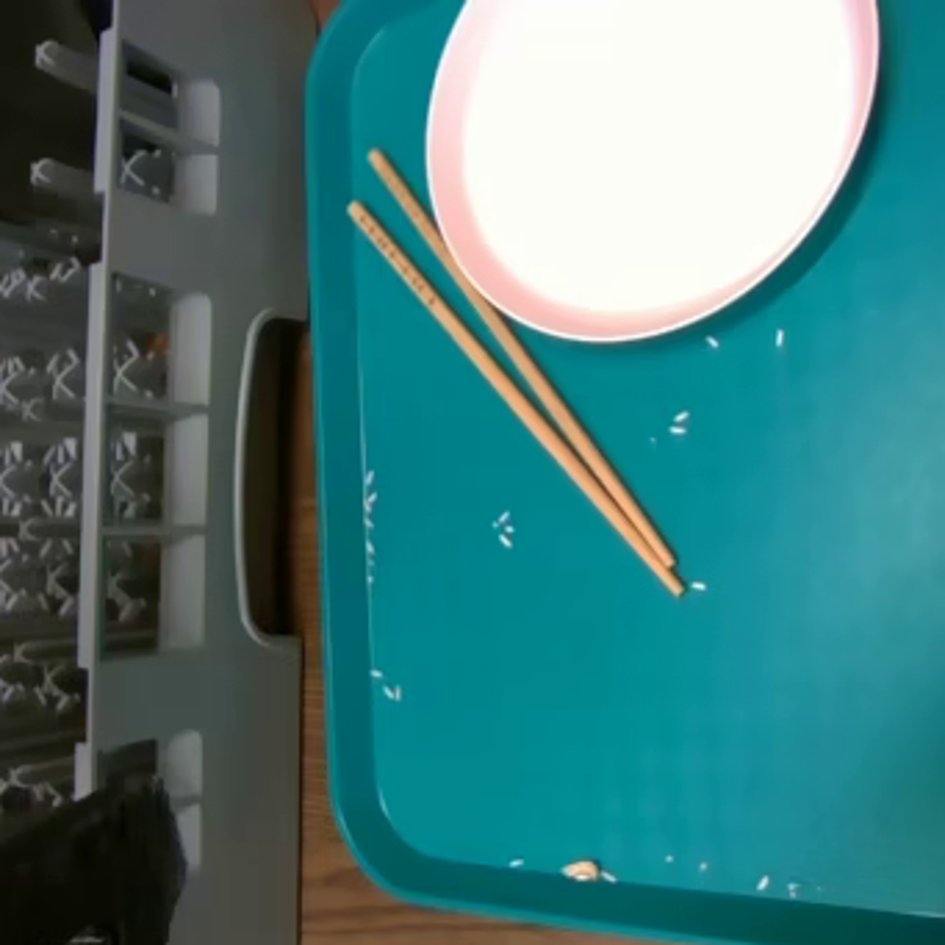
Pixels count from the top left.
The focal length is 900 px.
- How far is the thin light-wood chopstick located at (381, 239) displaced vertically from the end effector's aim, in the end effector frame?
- Up: 0.7 cm
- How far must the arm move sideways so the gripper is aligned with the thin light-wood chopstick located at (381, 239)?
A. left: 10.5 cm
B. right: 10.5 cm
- A
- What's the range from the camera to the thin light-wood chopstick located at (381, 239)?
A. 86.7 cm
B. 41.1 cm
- B
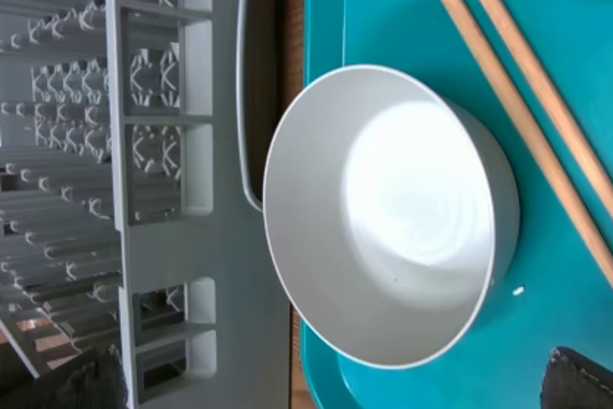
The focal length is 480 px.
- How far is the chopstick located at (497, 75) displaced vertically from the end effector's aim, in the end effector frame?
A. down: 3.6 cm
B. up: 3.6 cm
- B
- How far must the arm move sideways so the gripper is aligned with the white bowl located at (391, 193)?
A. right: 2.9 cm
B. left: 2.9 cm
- A
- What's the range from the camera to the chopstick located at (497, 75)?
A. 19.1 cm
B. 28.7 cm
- A
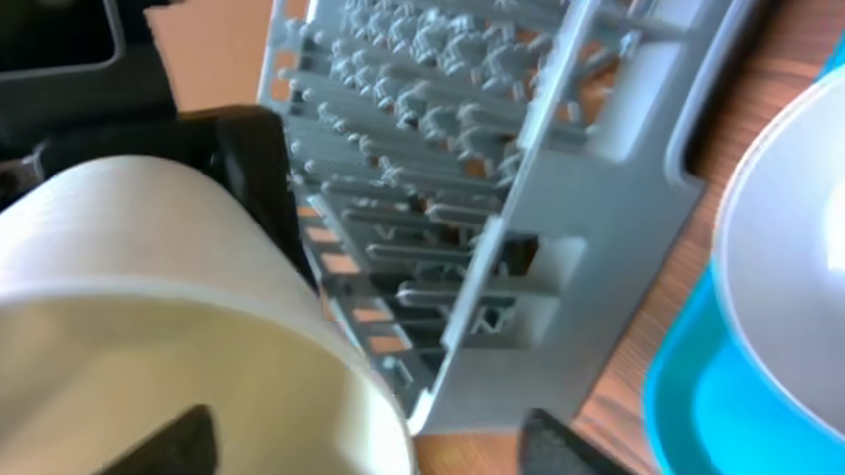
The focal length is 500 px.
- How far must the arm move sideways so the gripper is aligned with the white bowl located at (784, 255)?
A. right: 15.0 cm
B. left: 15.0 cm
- A
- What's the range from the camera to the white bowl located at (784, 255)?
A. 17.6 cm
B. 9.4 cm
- A
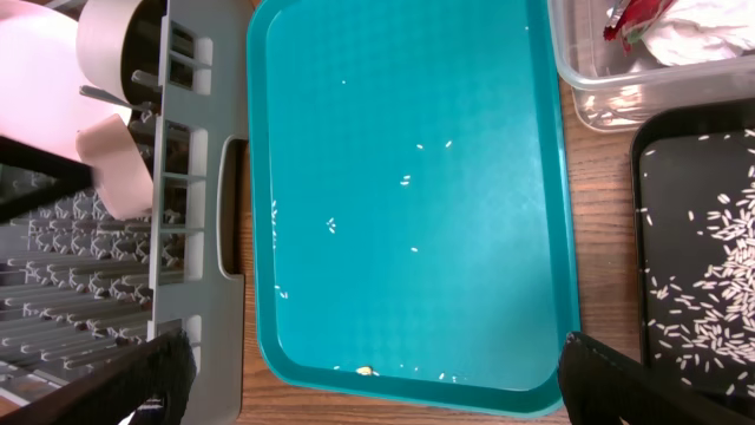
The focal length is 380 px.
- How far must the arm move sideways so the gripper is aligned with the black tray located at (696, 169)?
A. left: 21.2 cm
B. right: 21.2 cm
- B
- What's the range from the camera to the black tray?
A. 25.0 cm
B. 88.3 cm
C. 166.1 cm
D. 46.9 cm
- A
